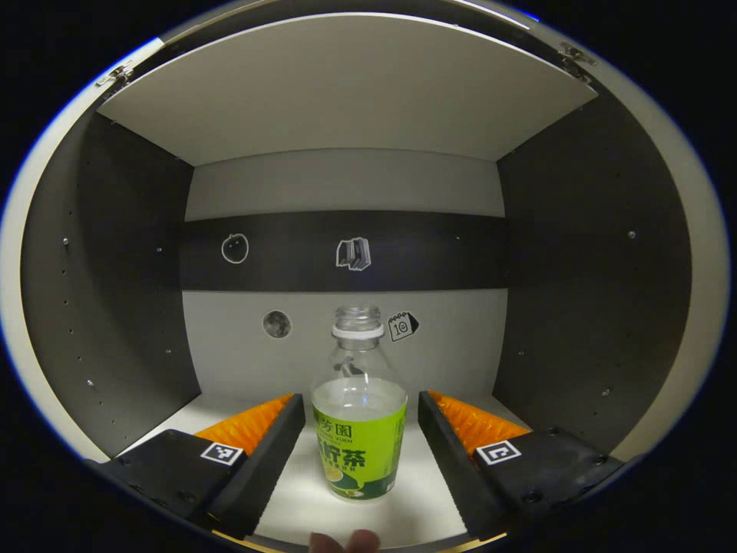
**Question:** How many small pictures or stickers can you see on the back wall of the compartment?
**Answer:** Four

**Question:** i need the depth for the spot at (451, 357)
Round it. Reply in plain English.
**Answer:** The camera depth at the spot at (451, 357) is 0.32m.

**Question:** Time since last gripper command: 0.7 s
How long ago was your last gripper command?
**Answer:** 0.7 seconds ago

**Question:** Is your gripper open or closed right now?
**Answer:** My gripper is open.

**Question:** Can you tell me which is farther away, the spot at (469, 215) or the bottle at (359, 430)? Reply in plain English.
**Answer:** Given the spot at (469, 215) and the bottle at (359, 430), the farther one from the lens is the spot at (469, 215).

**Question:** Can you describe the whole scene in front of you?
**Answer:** I'm looking into a cabinet or box-like compartment with dark side walls and a grey and black back wall that has a few small pictures on it. A clear plastic bottle with a green label stands on the white floor between my two black and orange gripper fingers. The tips of someone's fingers show at the bottom edge of the view.

**Question:** distance the bottle at (359, 430) and the spot at (289, 204)
Round it. Reply in plain English.
**Answer:** A straight line from the bottle at (359, 430) to the spot at (289, 204) would be 0.29m long.

